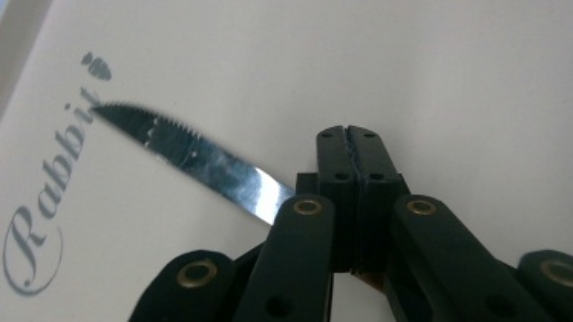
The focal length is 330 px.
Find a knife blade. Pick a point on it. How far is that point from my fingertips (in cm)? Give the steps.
Where the fingertips would meet: pixel (352, 174), depth ~ 11.2 cm
Knife blade: pixel (189, 152), depth ~ 12.6 cm
Ahead = object depth - fingertip depth = 12.6 - 11.2 = 1.4 cm
Right of the fingertips ~ -6.1 cm
Down from the fingertips ~ -0.8 cm
Distance = sqrt(ahead**2 + right**2 + down**2) = sqrt(1.4**2 + (-6.1)**2 + (-0.8)**2) = 6.3 cm
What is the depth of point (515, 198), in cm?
9.9
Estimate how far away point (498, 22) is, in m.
0.111
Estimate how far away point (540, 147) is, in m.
0.100
